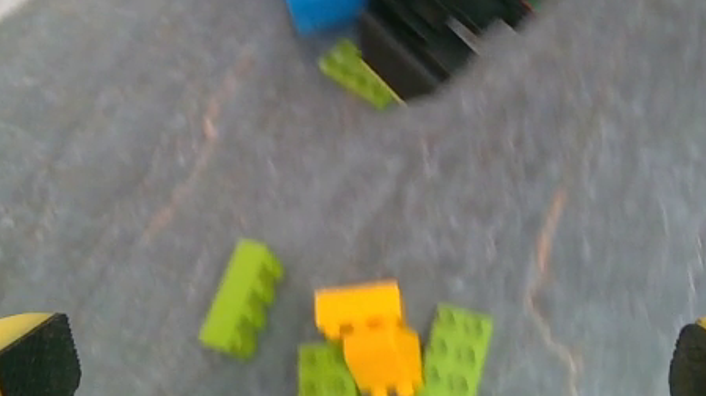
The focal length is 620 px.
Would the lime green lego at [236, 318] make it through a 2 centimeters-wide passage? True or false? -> false
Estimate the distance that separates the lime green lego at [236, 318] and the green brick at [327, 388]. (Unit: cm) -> 6.5 centimeters
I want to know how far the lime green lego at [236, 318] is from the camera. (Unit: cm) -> 35.4 centimeters
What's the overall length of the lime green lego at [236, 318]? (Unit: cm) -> 6.3 centimeters
